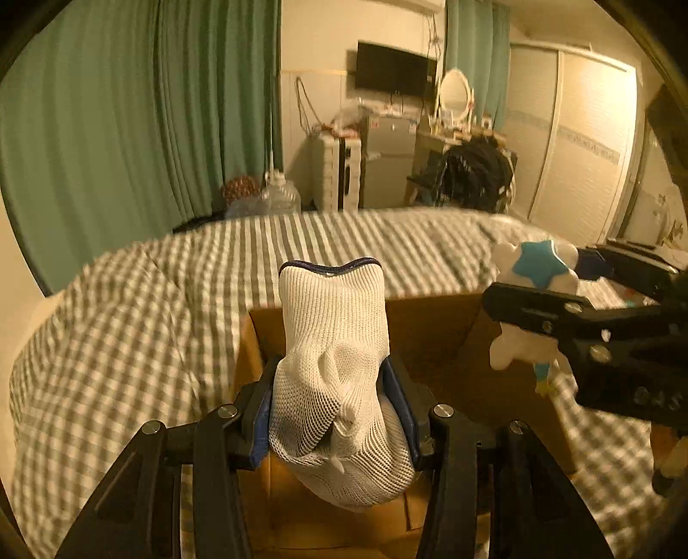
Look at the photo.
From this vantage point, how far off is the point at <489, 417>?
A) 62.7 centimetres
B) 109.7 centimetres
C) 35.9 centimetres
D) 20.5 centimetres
D
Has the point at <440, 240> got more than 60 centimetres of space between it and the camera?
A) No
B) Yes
A
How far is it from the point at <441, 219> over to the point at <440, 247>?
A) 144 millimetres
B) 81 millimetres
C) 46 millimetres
B
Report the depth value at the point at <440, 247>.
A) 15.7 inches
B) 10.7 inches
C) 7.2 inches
A
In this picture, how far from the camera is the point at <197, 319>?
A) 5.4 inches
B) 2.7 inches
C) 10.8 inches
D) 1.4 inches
C
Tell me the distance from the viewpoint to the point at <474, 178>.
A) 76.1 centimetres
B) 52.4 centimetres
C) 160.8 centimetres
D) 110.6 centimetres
D
